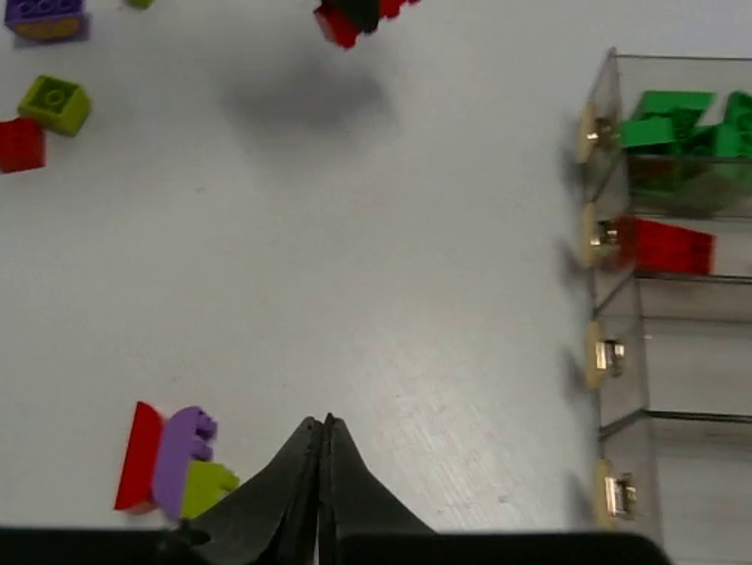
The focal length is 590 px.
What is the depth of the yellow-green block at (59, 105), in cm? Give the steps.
True size ~ 4.3 cm
Edge pixels: (30, 90), (84, 118)
Apparent size = sqrt((84 - 30)**2 + (118 - 90)**2) = 61 px
Distance = focal length * true size / apparent size = 590 * 4.3 / 61 = 41.6 cm
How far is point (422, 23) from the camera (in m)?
0.467
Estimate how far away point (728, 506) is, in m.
0.341
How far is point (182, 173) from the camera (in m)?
0.430
